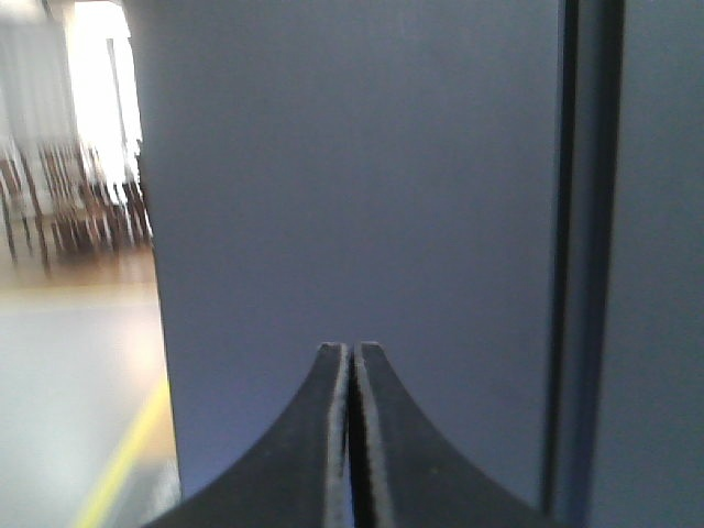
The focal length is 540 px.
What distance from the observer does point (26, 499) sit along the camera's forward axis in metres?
1.634

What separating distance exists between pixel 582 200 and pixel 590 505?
1.121 ft

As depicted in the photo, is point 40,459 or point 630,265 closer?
point 630,265

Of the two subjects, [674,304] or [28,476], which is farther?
[28,476]

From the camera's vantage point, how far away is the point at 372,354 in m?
0.112

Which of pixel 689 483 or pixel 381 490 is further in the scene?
pixel 689 483

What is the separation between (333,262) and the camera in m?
0.551

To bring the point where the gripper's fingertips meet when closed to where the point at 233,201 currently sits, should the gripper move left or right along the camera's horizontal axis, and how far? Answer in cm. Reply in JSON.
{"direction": "left", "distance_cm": 10.6}

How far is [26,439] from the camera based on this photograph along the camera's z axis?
1940mm

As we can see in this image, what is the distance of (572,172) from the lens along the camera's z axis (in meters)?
0.515

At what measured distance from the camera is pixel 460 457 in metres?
0.076

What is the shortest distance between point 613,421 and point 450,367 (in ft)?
0.575

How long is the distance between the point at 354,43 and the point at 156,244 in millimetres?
274

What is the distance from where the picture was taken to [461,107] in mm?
522

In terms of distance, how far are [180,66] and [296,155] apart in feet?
0.425

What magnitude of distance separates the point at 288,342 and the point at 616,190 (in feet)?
1.159

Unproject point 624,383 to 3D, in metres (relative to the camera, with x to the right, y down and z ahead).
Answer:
(0.287, 0.140, 0.556)

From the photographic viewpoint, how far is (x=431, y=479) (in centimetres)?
6.9

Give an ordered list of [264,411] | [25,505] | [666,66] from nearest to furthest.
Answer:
[666,66] → [264,411] → [25,505]

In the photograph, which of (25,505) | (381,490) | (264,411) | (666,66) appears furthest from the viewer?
(25,505)

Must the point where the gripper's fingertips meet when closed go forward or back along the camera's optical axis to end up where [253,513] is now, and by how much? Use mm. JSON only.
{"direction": "back", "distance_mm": 61}

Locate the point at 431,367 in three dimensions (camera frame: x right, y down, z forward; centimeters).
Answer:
(9.6, 13.3, 58.9)

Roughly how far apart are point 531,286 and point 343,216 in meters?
0.212

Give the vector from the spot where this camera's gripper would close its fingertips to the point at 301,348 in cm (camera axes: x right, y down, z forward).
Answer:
(-4.3, 7.7, 44.9)

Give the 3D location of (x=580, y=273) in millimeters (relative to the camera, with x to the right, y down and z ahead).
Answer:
(235, 27, 539)

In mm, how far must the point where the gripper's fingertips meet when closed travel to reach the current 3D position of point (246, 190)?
425

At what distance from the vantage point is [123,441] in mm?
1871
